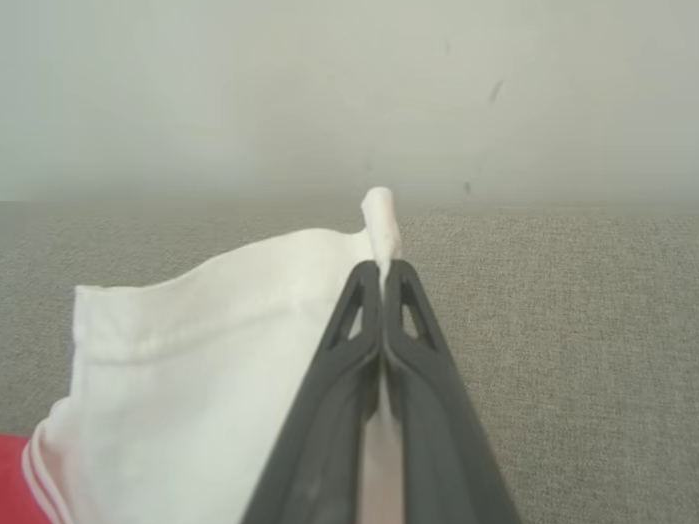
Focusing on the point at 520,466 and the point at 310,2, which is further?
the point at 310,2

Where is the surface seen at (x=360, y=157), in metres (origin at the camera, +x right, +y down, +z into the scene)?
(0.009, -0.092, 0.427)

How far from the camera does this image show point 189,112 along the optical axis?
0.46m

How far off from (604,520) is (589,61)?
27.3cm

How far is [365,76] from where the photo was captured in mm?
366

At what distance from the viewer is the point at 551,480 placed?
0.15m

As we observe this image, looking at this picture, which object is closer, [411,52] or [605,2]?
[605,2]

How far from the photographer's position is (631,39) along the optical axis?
0.919 ft

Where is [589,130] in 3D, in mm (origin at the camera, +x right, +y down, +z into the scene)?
(173, -95, 334)

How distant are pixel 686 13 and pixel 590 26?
5.4 cm

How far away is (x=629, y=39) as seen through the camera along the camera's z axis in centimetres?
28.1

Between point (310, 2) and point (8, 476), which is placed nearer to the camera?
point (8, 476)

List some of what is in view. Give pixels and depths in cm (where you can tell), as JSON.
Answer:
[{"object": "pale wall", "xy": [399, 14], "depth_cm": 32.2}, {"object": "sleeve", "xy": [198, 364]}]

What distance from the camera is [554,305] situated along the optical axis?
202 mm

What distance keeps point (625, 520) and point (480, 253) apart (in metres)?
0.13

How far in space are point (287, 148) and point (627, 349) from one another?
1.122 ft

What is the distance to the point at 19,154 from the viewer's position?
0.60 m

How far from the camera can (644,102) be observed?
306 mm
